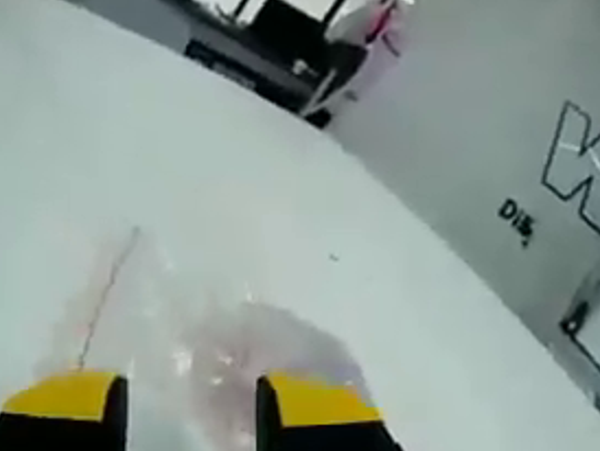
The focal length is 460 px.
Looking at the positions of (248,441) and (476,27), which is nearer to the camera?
(248,441)

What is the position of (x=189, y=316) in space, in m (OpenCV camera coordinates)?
(-0.044, 0.038, 0.185)

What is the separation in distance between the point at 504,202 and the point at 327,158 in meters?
2.007

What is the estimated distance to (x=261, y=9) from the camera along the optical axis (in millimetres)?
3713

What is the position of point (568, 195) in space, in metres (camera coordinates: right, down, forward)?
(1.517, -0.104, 2.265)

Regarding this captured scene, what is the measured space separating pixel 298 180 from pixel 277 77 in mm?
2062

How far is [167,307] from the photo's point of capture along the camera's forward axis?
17.9 centimetres

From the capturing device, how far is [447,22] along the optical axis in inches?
99.06

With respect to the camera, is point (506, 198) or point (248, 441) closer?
point (248, 441)

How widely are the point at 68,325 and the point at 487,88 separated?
272.5 centimetres

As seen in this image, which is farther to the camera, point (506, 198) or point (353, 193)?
point (506, 198)

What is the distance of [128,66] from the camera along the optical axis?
433 mm

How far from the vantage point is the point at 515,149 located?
2.405 m

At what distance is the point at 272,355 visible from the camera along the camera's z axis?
8.02 inches

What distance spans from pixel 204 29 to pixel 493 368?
2010 millimetres

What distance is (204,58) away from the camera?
2.119 m

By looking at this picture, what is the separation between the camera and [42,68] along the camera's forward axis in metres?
0.283
